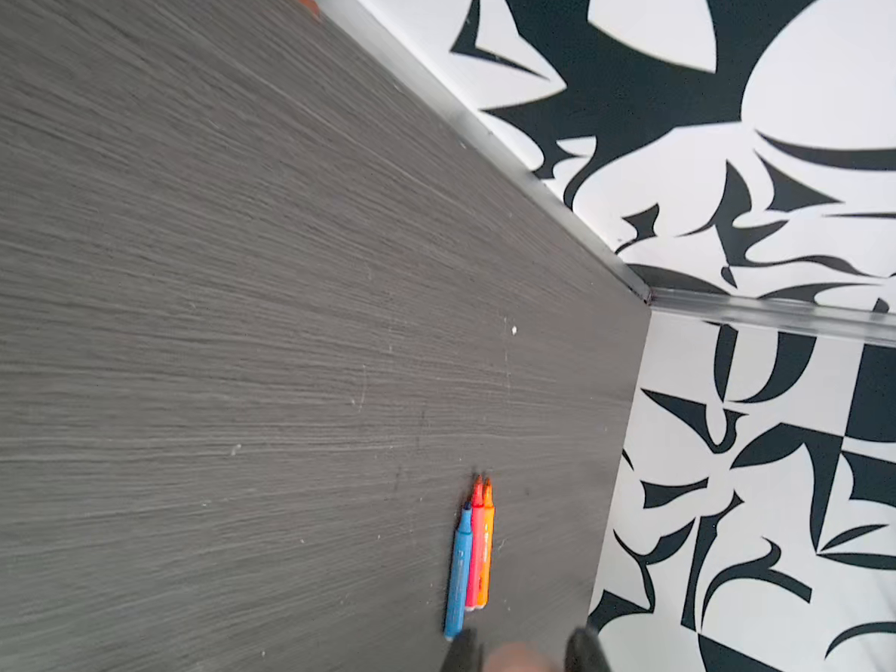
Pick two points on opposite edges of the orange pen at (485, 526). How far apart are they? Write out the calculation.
Real size ~ 11.9 cm
Opposite edges: (480, 606), (489, 478)
Size in pixels = sqrt((489 - 480)**2 + (606 - 478)**2) = 128 px
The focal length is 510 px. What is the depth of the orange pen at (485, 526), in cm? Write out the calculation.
Distance = focal length * real size / size in pixels = 510 * 11.9 / 128 = 47.4 cm
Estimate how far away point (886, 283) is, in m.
0.585
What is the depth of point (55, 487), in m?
0.203
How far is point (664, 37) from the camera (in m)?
0.290
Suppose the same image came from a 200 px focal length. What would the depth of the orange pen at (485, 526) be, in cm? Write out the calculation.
Distance = focal length * real size / size in pixels = 200 * 11.9 / 128 = 18.6 cm
